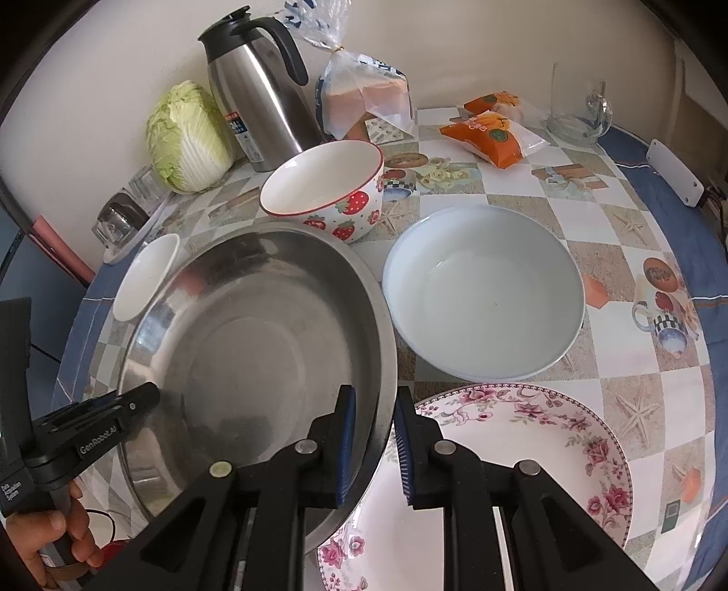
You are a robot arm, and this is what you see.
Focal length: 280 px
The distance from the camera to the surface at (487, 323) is 16.5 cm.
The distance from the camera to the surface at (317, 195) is 26.5 cm.
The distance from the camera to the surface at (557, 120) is 25.9 cm.
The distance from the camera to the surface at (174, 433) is 16.8 cm.
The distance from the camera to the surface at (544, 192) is 22.4 cm.
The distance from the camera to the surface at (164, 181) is 34.5 cm.
